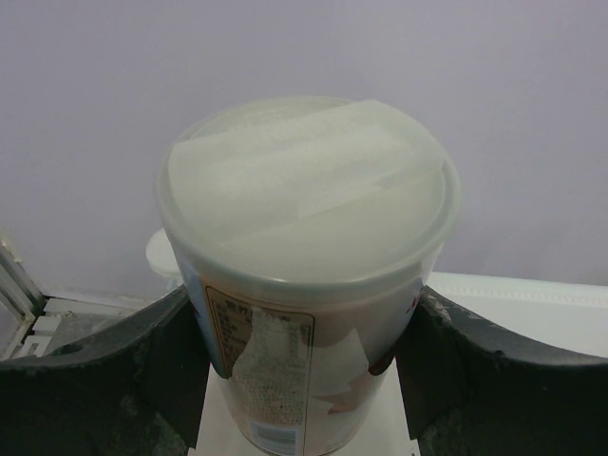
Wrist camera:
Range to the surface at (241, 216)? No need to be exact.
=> 8 cm
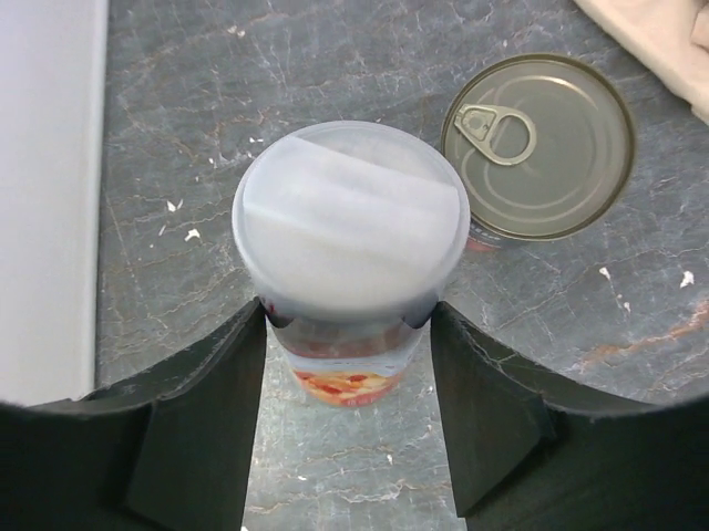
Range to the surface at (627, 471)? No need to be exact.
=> 5 cm
